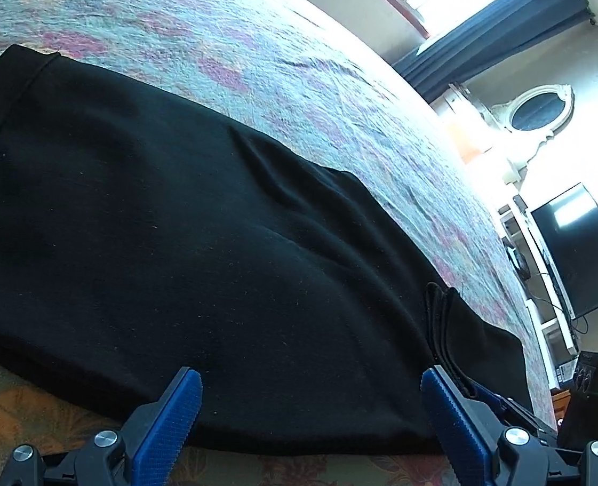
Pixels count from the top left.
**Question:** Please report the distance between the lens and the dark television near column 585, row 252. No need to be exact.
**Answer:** The dark television near column 585, row 252 sits about 1.4 meters away.

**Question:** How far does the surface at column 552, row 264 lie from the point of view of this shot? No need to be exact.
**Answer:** 1.5 meters.

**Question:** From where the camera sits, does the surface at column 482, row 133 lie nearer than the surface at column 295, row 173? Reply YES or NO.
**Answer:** NO.

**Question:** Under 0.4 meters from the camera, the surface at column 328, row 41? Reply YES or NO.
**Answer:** NO.

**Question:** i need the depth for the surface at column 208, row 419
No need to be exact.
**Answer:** Around 0.1 meters.

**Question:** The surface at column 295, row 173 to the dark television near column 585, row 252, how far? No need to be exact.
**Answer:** Just about 2.0 meters.

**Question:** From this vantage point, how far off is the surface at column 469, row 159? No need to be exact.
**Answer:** I'd estimate 2.2 meters.

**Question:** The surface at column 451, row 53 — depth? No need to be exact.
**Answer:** That's 2.4 meters.

